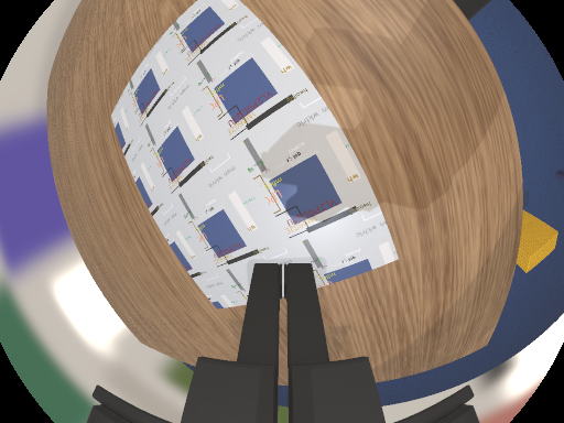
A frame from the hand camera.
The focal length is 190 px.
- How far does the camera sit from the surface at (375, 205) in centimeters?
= 12.1
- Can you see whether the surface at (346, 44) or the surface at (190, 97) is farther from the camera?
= surface at (190, 97)
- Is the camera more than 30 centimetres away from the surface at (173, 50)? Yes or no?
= No
